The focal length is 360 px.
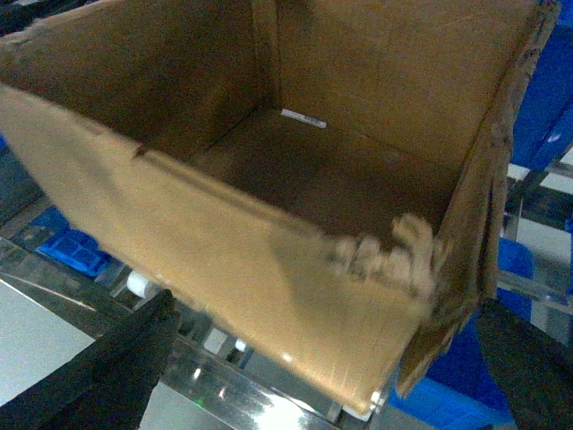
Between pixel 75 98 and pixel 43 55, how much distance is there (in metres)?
0.035

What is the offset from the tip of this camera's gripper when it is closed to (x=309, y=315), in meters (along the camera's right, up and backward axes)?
(-0.001, -0.023, -0.078)

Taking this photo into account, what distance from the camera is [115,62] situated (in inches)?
11.59

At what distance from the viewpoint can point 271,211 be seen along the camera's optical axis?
0.457 feet

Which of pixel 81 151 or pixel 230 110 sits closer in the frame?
pixel 81 151

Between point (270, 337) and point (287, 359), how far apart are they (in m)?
0.027

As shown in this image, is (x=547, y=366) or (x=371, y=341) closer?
(x=547, y=366)

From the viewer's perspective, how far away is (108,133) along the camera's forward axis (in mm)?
176

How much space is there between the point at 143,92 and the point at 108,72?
0.134ft

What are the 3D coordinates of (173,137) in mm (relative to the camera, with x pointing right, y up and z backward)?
(-129, 93, -387)

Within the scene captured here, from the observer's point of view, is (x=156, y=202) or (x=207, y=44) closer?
(x=156, y=202)

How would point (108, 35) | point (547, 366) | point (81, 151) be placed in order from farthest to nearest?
1. point (108, 35)
2. point (81, 151)
3. point (547, 366)

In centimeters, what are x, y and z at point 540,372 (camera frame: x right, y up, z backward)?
(5.3, -3.2, -7.7)

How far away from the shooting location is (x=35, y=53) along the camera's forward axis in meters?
0.240

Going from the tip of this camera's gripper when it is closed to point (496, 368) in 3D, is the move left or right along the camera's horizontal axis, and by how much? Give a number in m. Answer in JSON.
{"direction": "right", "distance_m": 0.043}

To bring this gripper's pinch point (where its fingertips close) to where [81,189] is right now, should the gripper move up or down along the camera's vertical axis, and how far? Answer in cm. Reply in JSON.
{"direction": "up", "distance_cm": 4.5}

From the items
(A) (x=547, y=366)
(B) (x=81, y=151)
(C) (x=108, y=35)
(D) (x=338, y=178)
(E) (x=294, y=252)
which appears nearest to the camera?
(A) (x=547, y=366)

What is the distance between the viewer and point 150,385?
87 millimetres

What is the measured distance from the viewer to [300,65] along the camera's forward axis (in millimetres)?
442

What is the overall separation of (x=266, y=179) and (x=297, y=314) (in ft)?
0.865

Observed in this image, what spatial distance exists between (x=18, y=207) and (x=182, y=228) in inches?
14.02

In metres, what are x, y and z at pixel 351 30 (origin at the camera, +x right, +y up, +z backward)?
(0.062, 0.204, -0.377)

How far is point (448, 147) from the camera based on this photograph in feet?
1.323

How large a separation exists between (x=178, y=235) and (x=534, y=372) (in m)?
0.168

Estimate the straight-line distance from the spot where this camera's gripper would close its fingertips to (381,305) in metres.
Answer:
0.036

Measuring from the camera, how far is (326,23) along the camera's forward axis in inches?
15.27

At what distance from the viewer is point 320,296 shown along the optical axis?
0.513 feet
